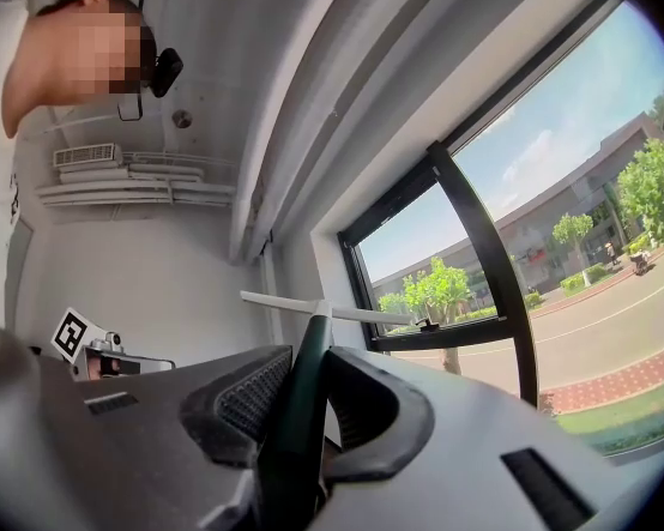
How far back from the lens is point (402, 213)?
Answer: About 1.136 meters from the camera.
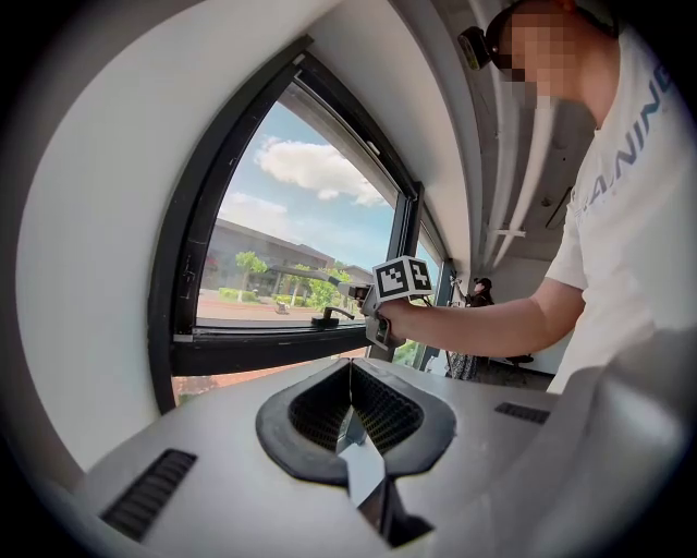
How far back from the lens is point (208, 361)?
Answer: About 0.258 meters from the camera.
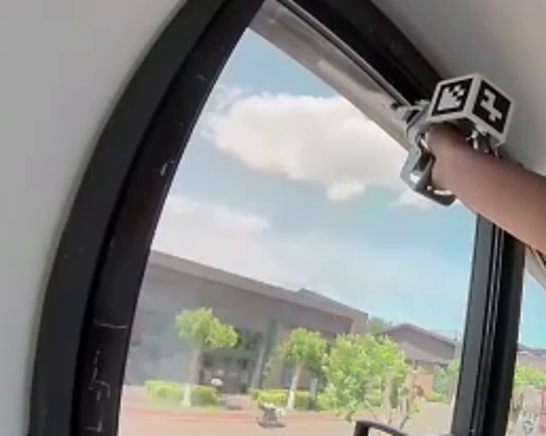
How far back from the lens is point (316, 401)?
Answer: About 0.488 meters from the camera.
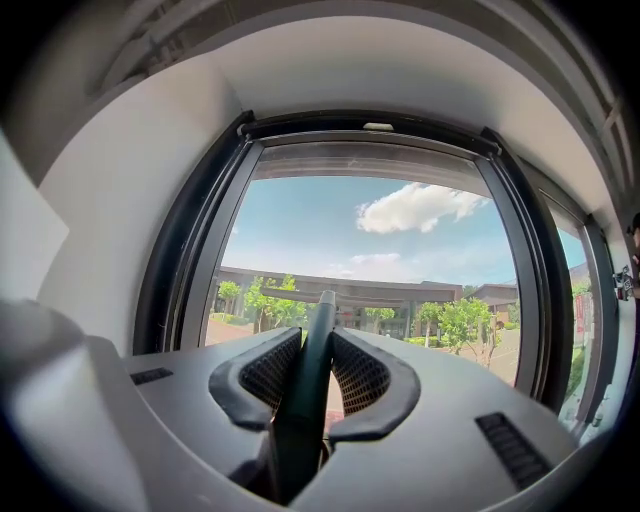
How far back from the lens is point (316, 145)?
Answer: About 0.445 meters from the camera.
